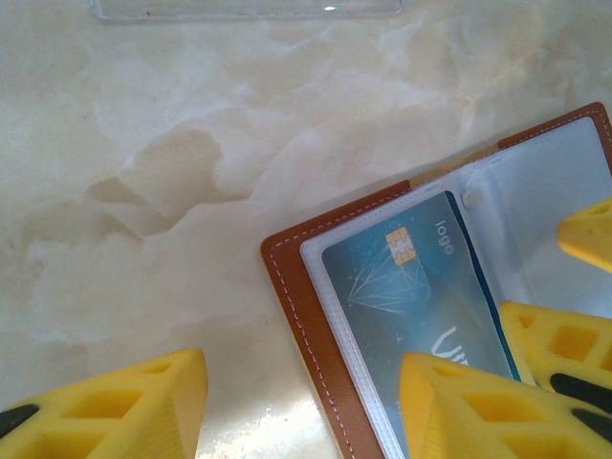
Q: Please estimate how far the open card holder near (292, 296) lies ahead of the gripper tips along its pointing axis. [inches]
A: Approximately 1 in.
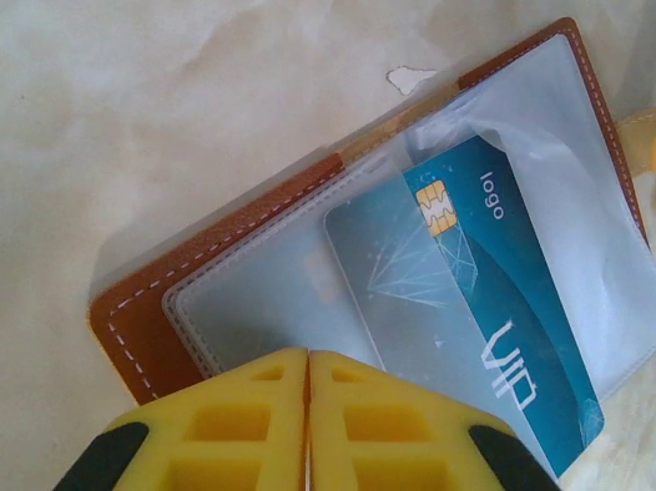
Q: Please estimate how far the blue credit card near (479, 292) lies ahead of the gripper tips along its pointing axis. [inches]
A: Approximately 1 in.
